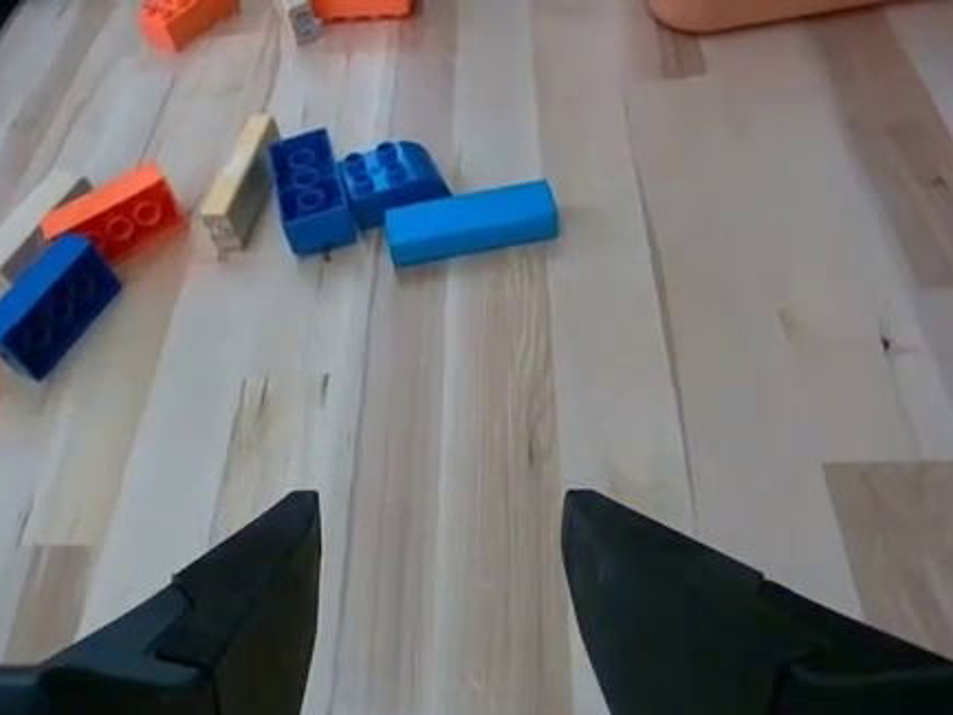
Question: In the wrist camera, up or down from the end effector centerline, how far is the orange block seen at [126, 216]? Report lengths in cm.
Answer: 2.2 centimetres up

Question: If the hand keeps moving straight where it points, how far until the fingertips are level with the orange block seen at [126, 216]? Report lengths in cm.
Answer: 26.9 centimetres

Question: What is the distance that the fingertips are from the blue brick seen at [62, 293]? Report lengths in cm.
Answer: 27.9 centimetres

